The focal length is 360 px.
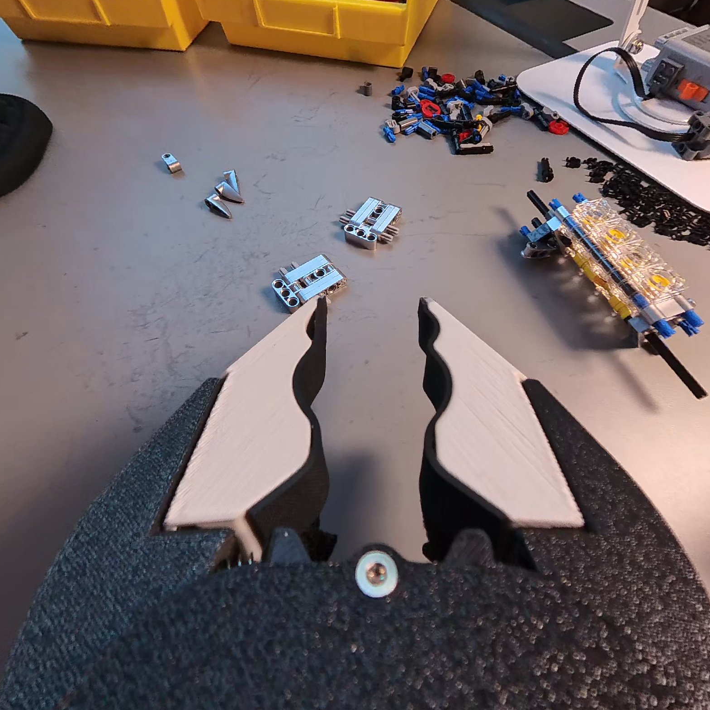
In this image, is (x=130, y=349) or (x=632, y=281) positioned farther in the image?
(x=130, y=349)

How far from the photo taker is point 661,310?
16.1 centimetres

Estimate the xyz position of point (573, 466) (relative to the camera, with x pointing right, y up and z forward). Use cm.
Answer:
(4.3, -2.2, 7.1)

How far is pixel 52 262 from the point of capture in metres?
0.244

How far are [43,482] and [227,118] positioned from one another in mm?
297

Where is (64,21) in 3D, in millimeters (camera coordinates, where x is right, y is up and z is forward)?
(-275, 319, 353)

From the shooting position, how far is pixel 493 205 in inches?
9.75

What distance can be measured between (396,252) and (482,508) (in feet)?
0.632

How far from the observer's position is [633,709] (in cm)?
4.0

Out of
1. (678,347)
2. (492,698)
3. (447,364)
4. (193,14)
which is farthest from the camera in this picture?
(193,14)

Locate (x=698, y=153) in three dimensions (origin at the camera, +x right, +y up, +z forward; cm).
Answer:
(25.4, 14.9, 24.8)

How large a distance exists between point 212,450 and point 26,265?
25.6cm

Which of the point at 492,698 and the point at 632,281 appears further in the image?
the point at 632,281

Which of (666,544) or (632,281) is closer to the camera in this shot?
(666,544)

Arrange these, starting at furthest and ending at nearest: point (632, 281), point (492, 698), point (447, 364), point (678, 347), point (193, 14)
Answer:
point (193, 14) → point (678, 347) → point (632, 281) → point (447, 364) → point (492, 698)

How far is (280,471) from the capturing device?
0.073 meters

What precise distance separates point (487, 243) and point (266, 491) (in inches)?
8.54

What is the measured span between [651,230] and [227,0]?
0.406m

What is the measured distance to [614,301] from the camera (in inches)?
7.27

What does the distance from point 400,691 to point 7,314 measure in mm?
284

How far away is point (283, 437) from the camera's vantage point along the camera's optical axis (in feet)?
0.261

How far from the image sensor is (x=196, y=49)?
1.230ft

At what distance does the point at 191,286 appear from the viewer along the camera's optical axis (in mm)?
229
